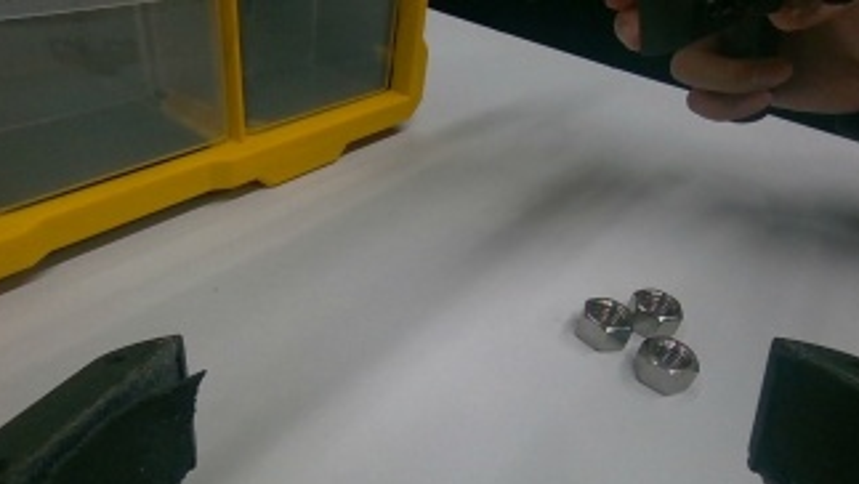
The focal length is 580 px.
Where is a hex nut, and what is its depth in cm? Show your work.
Position in the image: (658, 309)
Edges: (633, 315), (683, 307)
Size in the image = √((683 - 633)² + (315 - 307)²) = 51 px
Actual size ≈ 2.3 cm
Depth = focal length × actual size / size in the image = 580 × 2.3 / 51 = 26.2 cm
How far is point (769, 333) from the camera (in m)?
0.268
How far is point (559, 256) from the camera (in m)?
0.293
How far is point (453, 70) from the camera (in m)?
0.478
